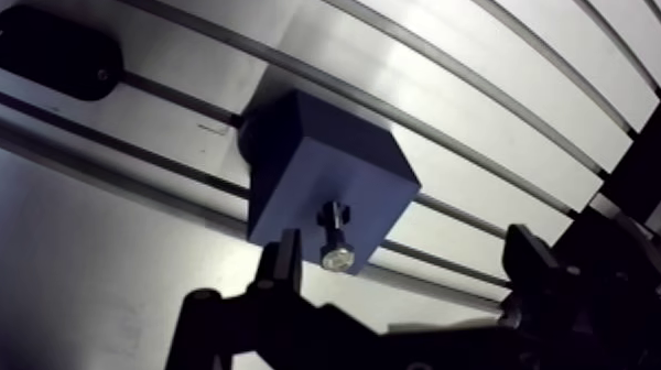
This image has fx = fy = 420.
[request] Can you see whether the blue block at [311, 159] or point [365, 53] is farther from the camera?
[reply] Point [365, 53] is more distant.
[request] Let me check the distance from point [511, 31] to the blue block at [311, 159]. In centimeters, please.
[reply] approx 17.0 centimeters
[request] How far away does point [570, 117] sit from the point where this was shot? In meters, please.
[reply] Its depth is about 0.304 meters.
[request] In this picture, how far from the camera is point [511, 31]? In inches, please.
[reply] About 10.2 inches.
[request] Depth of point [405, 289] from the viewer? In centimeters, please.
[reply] 36.7 centimeters, roughly.
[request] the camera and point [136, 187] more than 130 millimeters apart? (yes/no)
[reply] yes
